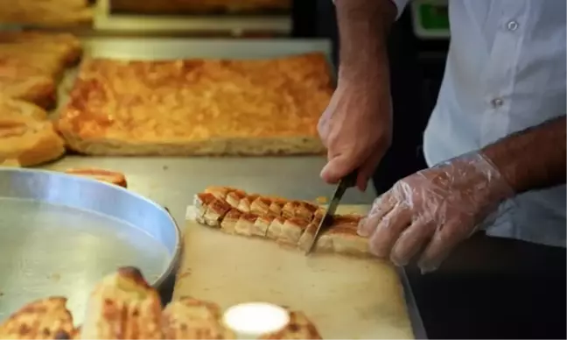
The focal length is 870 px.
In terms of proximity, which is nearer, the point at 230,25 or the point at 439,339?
the point at 439,339

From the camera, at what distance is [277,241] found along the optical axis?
122cm

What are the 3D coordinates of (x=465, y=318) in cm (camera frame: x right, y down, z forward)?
(29, 23, 138)

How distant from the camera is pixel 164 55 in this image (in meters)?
2.03

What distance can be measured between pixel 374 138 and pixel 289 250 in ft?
0.73

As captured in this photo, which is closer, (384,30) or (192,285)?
(192,285)

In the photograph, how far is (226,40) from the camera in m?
2.07

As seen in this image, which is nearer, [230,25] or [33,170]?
[33,170]

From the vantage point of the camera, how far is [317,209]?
128 centimetres

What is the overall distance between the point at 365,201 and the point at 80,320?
0.54m

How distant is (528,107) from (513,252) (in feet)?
0.78

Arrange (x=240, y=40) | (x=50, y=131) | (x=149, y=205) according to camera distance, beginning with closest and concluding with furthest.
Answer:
1. (x=149, y=205)
2. (x=50, y=131)
3. (x=240, y=40)

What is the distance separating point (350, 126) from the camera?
132 centimetres

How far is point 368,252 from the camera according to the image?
3.93ft

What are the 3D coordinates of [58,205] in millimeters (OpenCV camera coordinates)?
(-351, 55, 1360)

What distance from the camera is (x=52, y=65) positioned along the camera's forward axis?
1875 millimetres

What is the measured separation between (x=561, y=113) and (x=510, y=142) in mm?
224

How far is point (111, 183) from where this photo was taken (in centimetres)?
134

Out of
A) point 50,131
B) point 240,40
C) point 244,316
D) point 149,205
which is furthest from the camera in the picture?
point 240,40

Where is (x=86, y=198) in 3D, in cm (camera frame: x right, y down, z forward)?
(-30, 4, 134)

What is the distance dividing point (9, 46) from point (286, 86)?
25.6 inches

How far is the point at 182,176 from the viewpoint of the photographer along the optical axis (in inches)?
60.6

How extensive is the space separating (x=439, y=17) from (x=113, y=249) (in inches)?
51.9
